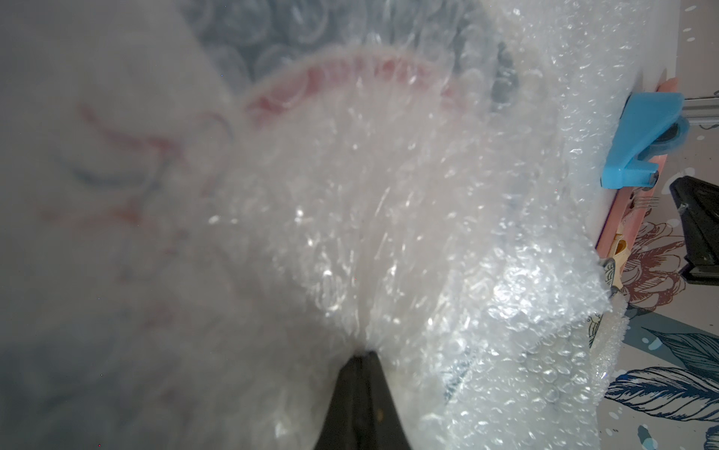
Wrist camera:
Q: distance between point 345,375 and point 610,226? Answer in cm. 48.2 cm.
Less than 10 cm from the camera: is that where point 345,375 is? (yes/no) Yes.
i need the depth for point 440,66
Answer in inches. 3.2 in.
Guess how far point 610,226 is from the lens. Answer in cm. 37.4 cm.
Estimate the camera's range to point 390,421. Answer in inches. 2.5 in.
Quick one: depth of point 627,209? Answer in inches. 16.1 in.
